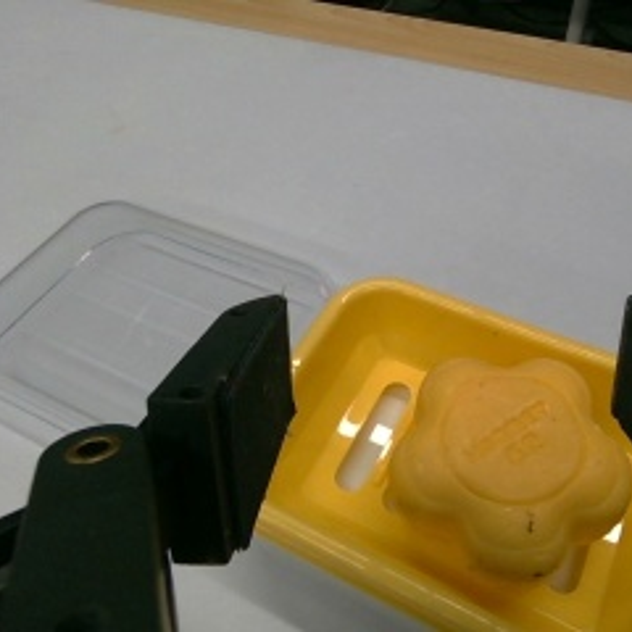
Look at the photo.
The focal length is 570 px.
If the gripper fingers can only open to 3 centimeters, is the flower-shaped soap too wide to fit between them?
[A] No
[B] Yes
B
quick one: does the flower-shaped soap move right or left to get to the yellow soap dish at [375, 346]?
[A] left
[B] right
A
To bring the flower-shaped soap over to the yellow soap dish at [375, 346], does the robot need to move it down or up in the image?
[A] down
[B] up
B
